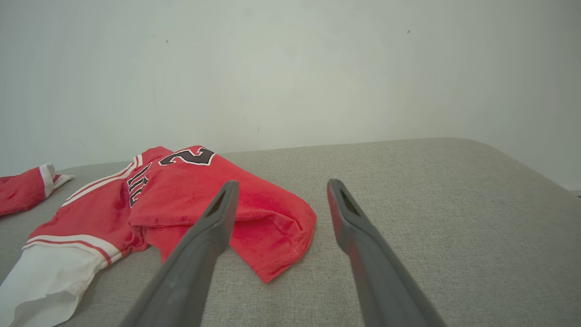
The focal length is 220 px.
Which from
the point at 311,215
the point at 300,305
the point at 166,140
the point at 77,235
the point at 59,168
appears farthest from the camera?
the point at 59,168

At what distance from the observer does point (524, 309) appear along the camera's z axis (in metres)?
0.16

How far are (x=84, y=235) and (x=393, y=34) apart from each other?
677 millimetres

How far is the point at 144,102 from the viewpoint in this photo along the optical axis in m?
0.62

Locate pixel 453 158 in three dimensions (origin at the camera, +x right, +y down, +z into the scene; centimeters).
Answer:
(27.4, -3.7, 37.1)

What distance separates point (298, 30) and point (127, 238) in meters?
0.53

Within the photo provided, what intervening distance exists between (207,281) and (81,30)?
814mm

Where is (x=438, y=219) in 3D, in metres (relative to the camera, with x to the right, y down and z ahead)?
(0.168, 0.044, 0.250)

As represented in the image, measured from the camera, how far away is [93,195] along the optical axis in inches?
12.58

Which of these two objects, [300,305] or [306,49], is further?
[306,49]

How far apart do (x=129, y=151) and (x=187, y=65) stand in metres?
0.34

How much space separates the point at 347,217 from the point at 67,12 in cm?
85.9

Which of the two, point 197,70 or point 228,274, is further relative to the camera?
point 197,70

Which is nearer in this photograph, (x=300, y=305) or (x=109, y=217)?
(x=300, y=305)

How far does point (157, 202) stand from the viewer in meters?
0.24

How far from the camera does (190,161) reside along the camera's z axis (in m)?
0.30

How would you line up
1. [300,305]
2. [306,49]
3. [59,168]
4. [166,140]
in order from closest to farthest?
1. [300,305]
2. [306,49]
3. [166,140]
4. [59,168]

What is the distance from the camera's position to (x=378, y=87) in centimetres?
55.8

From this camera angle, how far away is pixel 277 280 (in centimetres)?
20.7

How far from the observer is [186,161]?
30.4cm

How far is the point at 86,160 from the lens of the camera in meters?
0.72

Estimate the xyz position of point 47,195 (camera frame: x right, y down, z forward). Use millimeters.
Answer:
(-446, 28, 389)

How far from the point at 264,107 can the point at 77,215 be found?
0.45m
